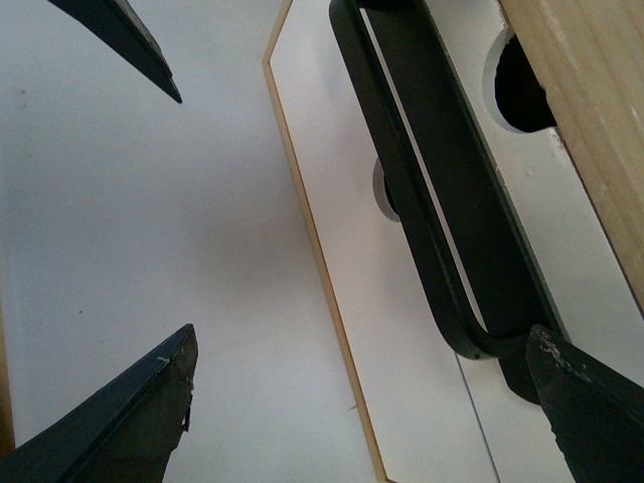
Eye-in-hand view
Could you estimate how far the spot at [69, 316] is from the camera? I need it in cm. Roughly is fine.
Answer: Somewhere near 23 centimeters.
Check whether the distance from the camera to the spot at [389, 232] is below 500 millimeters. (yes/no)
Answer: yes
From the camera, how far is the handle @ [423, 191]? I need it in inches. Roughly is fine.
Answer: Approximately 6 inches.
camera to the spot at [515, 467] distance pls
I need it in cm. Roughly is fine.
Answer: The depth is 16 centimeters.
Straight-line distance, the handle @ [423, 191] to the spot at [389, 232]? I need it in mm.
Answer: About 69 millimeters apart.
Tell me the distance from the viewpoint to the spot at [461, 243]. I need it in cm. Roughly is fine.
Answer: That's 14 centimeters.
